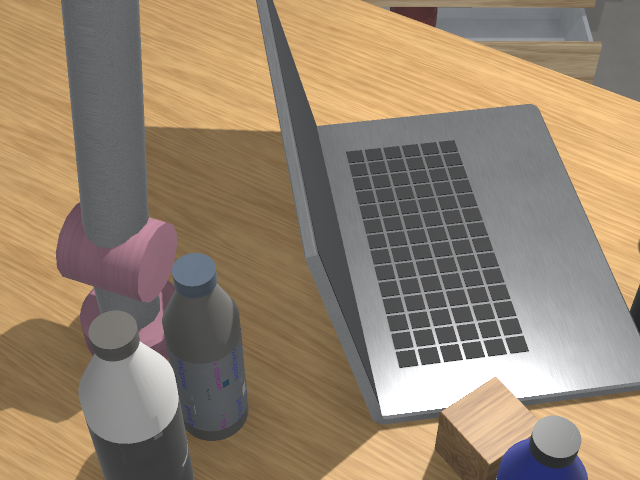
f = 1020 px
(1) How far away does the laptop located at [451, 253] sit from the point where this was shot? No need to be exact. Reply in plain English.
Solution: In camera coordinates, the laptop located at [451, 253] has a depth of 93 centimeters.
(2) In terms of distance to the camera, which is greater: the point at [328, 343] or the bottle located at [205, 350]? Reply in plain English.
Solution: In terms of distance to the camera, between the point at [328, 343] and the bottle located at [205, 350] the larger belongs to the point at [328, 343].
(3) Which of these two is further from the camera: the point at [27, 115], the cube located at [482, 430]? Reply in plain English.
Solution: Of the point at [27, 115] and the cube located at [482, 430], the more distant from the viewpoint is the point at [27, 115].
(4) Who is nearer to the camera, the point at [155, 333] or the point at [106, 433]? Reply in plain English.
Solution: Of the point at [155, 333] and the point at [106, 433], the shallower in depth is the point at [106, 433].
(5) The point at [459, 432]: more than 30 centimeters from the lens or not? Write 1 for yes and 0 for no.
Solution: 1
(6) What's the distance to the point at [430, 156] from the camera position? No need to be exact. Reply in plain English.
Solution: In camera coordinates, the point at [430, 156] has a depth of 102 centimeters.
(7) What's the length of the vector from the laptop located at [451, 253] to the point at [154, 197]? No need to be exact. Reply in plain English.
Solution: Measured point to point, the laptop located at [451, 253] and the point at [154, 197] are 29 centimeters apart.
